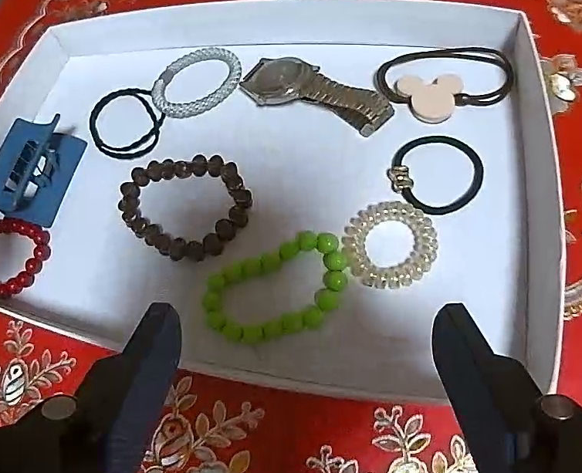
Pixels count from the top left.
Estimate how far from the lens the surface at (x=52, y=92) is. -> 31.8 cm.
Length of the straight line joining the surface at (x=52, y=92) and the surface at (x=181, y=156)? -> 14.6 cm.
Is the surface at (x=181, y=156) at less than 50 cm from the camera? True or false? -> True.
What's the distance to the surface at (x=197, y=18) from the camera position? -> 28.2 cm.
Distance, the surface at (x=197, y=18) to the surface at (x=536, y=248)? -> 24.3 cm.
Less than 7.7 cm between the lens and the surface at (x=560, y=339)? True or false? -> False.
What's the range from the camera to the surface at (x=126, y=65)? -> 31.0 cm.
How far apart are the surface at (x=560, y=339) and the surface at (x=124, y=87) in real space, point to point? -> 29.4 cm.
